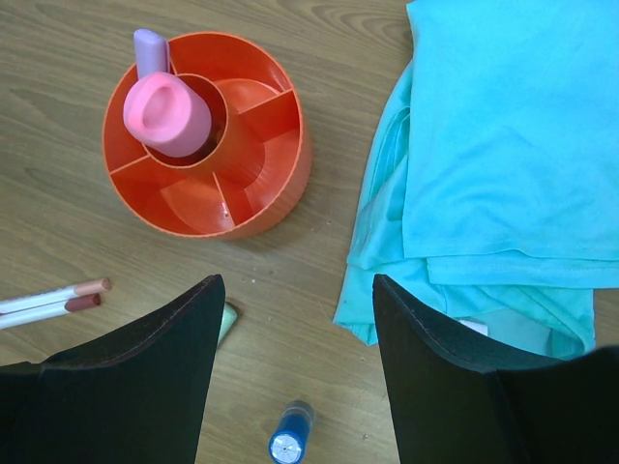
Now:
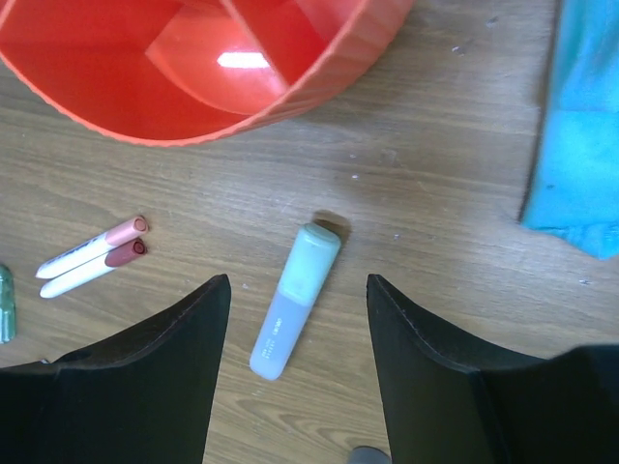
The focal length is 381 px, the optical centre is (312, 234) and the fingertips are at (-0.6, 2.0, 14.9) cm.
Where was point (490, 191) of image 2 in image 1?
[321, 302]
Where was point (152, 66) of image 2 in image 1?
[161, 197]
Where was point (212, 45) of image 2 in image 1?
[197, 197]
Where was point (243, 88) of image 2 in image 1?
[207, 221]
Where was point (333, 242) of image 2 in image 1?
[233, 314]
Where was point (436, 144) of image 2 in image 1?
[298, 272]
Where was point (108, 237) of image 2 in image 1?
[77, 288]
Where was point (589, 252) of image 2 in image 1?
[362, 341]
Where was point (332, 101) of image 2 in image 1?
[250, 238]
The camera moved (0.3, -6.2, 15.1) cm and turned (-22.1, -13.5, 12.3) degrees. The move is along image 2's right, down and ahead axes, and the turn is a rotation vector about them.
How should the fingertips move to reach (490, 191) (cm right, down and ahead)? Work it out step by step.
In image 1: (321, 302)
Lens distortion: small
Corrected for the turn = (321, 302) rotated by (22.1, 13.5, -12.3) degrees = (413, 139)
Shift in x = 413 - 490 = -77 px
Pixels from centre = 413 - 312 = 101 px
Depth = (focal length * move right - pixels from centre * move ahead) / shift = (381 * 0.3 - 101 * 15.1) / (-77) = (114.3 - 1525.1) / (-77) = -1410.8 / (-77) = 18.3 cm
Right of the camera = (x - centre x) * depth / focal length = (490 - 312) * 18.3 / 381 = 8.5 cm
Down from the camera = (y - centre y) * depth / focal length = (191 - 234) * 18.3 / 381 = -2.1 cm
From the fingertips = (right, down, depth) - fingertips = (8.5, -2.1, 18.3) - (-0.6, 2.0, 14.9) = (9.1, -4.1, 3.4) cm
Between the fingers? no
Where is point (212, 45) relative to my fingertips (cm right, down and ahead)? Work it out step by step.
In image 1: (197, 197)
Lens distortion: small
Corrected for the turn = (197, 197) rotated by (22.1, 13.5, -12.3) degrees = (261, 59)
Shift in x = 261 - 212 = 49 px
Pixels from centre = 261 - 312 = -51 px
Depth = (focal length * move right - pixels from centre * move ahead) / shift = (381 * 0.3 - (-51) * 15.1) / 49 = (114.3 - (-770.1)) / 49 = 884.4 / 49 = 18.0 cm
Right of the camera = (x - centre x) * depth / focal length = (212 - 312) * 18.0 / 381 = -4.7 cm
Down from the camera = (y - centre y) * depth / focal length = (45 - 234) * 18.0 / 381 = -8.9 cm
From the fingertips = (right, down, depth) - fingertips = (-4.7, -8.9, 18.0) - (-0.6, 2.0, 14.9) = (-4.1, -10.9, 3.1) cm
Between the fingers? no
